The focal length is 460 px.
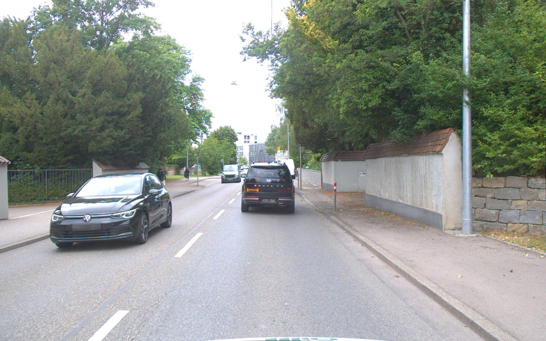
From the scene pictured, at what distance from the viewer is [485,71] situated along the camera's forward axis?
9.71m

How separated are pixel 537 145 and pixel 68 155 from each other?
74.0 ft

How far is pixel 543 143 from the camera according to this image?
9329mm

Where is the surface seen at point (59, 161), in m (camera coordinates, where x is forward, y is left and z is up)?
(22.67, 10.77, 0.28)

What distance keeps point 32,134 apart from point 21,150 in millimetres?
926

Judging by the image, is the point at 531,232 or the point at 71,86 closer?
the point at 531,232

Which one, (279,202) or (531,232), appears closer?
(531,232)

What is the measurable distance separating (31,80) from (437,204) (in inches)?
840

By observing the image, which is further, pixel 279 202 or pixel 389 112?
pixel 279 202

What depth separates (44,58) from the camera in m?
21.5

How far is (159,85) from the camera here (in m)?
26.9

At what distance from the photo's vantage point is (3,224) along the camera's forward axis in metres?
13.3

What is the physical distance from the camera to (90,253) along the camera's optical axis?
8.60 metres

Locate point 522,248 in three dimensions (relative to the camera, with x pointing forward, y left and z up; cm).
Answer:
(795, -425, -133)

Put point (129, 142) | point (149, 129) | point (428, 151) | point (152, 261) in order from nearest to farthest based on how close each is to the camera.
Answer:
point (152, 261) < point (428, 151) < point (129, 142) < point (149, 129)

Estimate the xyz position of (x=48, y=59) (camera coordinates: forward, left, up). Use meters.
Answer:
(21.96, 10.95, 4.93)

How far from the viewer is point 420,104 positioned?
11954mm

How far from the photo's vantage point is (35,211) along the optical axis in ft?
61.6

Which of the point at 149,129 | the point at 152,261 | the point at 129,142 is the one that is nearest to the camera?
the point at 152,261

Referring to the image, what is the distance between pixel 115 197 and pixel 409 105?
774cm

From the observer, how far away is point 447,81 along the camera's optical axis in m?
10.2

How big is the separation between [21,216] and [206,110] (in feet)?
144

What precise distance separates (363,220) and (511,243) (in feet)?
15.1
